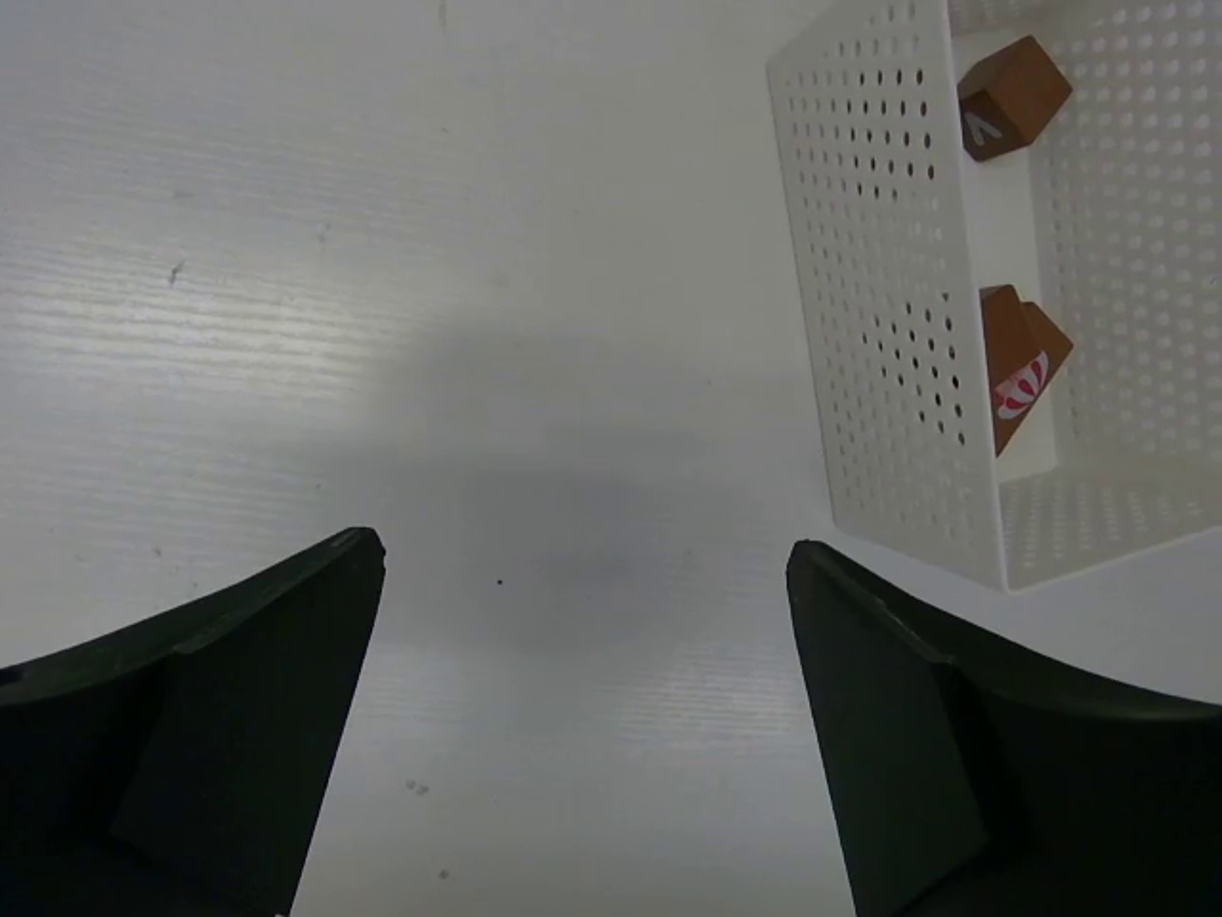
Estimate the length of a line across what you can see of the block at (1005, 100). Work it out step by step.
Real size ≈ 3.9 cm
Edge pixels: (979, 64), (1034, 139)
Apparent size = sqrt((1034 - 979)^2 + (139 - 64)^2) = 93 px
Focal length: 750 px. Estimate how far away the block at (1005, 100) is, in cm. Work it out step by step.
Depth = focal length * real size / apparent size = 750 * 3.9 / 93 = 31.5 cm
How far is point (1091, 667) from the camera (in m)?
0.374
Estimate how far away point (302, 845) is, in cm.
11.5
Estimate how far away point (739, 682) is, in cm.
32.6
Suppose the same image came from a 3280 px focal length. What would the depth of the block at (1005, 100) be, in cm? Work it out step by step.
Depth = focal length * real size / apparent size = 3280 * 3.9 / 93 = 137.5 cm
